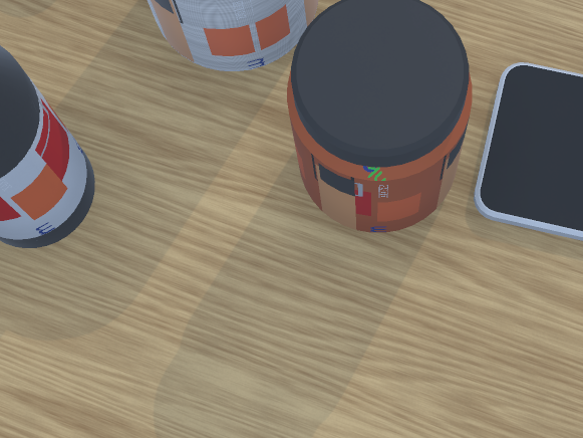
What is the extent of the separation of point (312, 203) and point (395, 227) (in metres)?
0.039

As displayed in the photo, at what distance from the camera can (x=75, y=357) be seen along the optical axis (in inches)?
18.10

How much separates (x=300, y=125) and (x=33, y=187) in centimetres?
10.3

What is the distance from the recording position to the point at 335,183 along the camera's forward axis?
40.9cm

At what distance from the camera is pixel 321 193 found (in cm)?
43.7

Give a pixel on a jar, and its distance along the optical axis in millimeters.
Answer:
(379, 110), 378 millimeters

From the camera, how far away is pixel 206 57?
0.475 metres

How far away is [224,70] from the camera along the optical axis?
1.593 feet

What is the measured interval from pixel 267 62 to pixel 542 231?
13.7cm

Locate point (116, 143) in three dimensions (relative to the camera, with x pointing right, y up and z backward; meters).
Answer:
(-0.075, 0.033, -0.484)

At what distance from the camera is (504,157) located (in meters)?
0.462

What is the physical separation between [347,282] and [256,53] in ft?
0.340

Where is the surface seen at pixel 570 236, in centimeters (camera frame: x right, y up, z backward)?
(11.4, -0.7, -45.6)

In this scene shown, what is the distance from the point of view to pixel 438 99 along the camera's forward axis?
378mm

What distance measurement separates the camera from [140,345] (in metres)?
0.459
